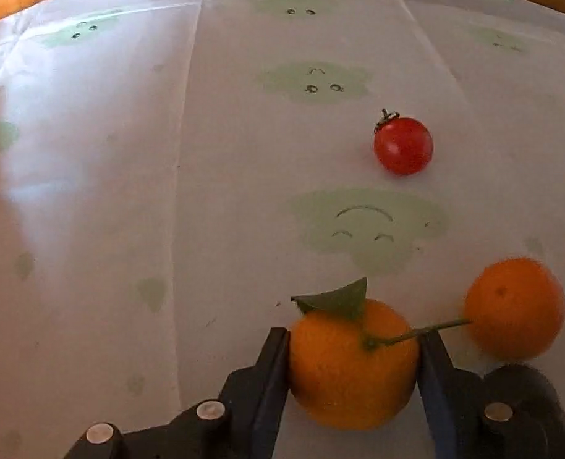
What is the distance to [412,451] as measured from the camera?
0.364 feet

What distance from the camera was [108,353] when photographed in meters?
0.125

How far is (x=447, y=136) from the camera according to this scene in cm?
19.3

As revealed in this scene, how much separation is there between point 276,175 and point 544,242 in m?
0.139

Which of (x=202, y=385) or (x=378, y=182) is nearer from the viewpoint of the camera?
(x=202, y=385)

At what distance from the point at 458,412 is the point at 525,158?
0.596ft

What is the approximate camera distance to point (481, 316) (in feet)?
0.386

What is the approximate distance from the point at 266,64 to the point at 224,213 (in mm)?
108

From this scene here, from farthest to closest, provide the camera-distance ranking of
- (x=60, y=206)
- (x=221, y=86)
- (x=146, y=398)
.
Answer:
(x=221, y=86) > (x=60, y=206) > (x=146, y=398)

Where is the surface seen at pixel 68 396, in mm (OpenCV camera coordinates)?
(-82, 59, 115)

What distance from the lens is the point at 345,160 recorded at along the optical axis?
178mm

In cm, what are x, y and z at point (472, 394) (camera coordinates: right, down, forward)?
(4.3, 3.9, 7.5)

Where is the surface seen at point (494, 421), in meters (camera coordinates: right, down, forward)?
(0.043, 0.041, 0.064)

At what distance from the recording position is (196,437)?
0.228 feet

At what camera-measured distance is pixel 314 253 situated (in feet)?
0.499

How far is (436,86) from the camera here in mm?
217

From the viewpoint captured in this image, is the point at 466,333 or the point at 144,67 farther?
the point at 144,67

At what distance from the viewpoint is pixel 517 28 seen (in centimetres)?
28.8

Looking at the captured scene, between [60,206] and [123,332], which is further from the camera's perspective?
[60,206]

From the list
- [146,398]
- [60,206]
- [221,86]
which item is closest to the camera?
[146,398]

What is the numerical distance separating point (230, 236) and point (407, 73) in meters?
0.159

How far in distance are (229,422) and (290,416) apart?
0.161ft

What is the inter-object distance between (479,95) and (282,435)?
0.759ft
